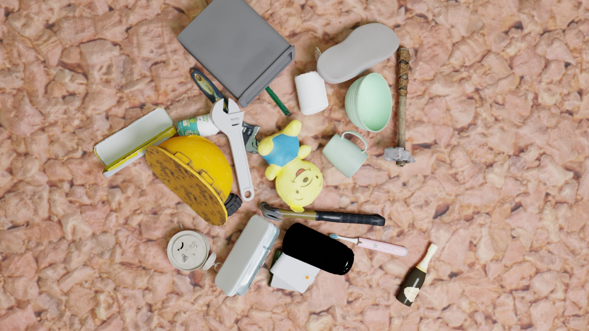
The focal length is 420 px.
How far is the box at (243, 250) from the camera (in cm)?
105.4
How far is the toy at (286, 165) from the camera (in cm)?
109.4
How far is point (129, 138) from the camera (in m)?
1.038
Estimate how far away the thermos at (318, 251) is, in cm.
109.8
